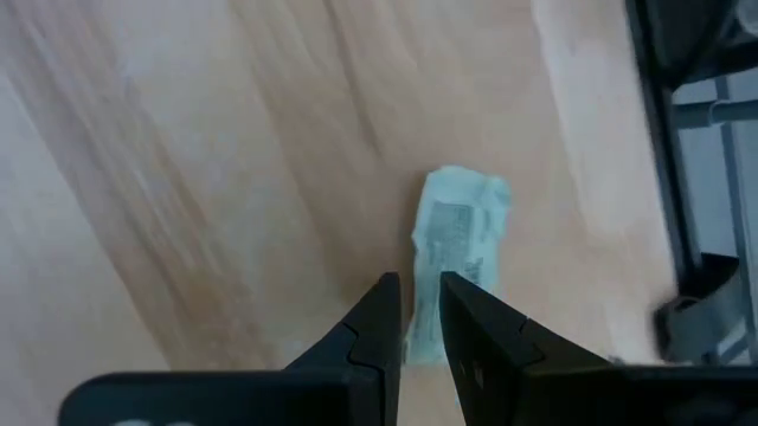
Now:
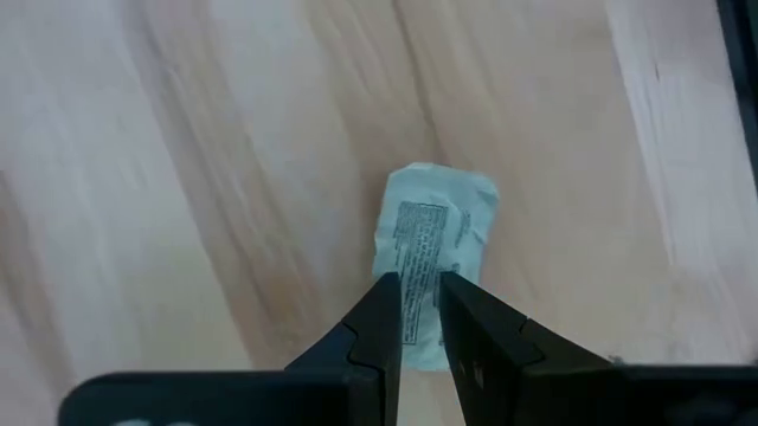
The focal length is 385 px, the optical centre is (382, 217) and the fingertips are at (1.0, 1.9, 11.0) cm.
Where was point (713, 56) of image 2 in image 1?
[617, 38]
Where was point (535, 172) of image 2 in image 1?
[469, 153]
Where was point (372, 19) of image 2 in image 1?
out of view
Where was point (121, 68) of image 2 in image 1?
out of view
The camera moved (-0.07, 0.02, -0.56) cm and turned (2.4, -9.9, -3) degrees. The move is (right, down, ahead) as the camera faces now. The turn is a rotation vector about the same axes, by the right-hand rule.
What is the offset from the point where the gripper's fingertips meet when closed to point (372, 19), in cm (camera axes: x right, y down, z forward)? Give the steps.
Same point in image 1: out of view, so can't triangulate
Depth by eye ≈ 10.5 cm
Right of the camera = (x − centre x) × depth / focal length = (372 − 382) × 10.5 / 385 = -0.3 cm
Down from the camera = (y − centre y) × depth / focal length = (19 − 217) × 10.5 / 385 = -5.4 cm
Offset = (right, down, depth) − fingertips = (-0.3, -5.4, 10.5) − (1.0, 1.9, 11.0) = (-1.3, -7.3, -0.5) cm
Between the fingers? no
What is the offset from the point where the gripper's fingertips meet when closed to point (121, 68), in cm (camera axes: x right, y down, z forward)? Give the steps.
Same point in image 1: out of view, so can't triangulate
Depth by eye ≈ 9.3 cm
Right of the camera = (x − centre x) × depth / focal length = (121 − 382) × 9.3 / 385 = -6.3 cm
Down from the camera = (y − centre y) × depth / focal length = (68 − 217) × 9.3 / 385 = -3.6 cm
Offset = (right, down, depth) − fingertips = (-6.3, -3.6, 9.3) − (1.0, 1.9, 11.0) = (-7.3, -5.5, -1.7) cm
Between the fingers? no
